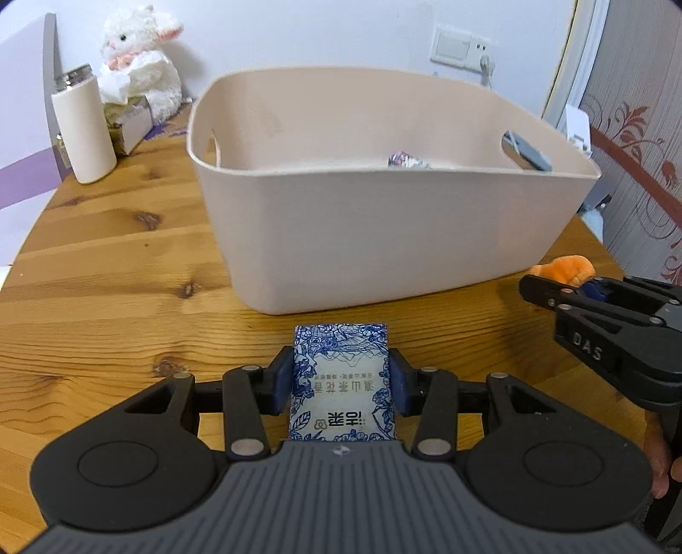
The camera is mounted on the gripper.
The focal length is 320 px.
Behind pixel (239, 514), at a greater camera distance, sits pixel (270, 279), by 13.3cm.
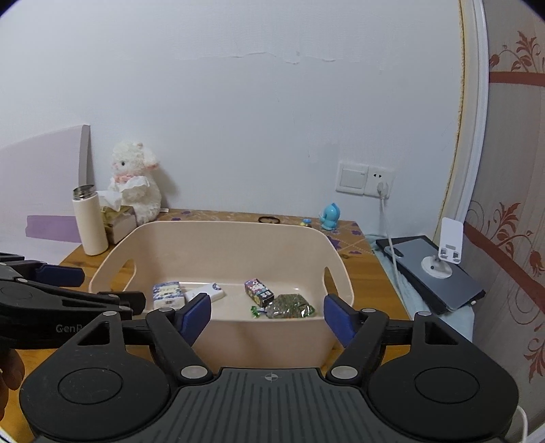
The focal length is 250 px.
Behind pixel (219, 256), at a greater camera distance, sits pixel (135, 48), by 9.0cm.
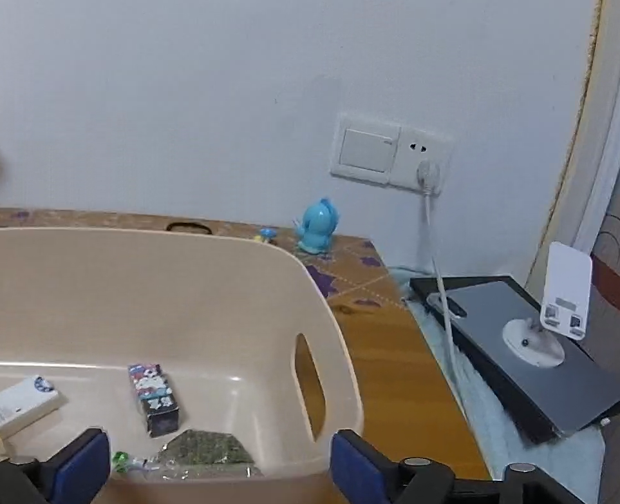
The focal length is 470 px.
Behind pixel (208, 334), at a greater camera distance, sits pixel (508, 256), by 43.4cm.
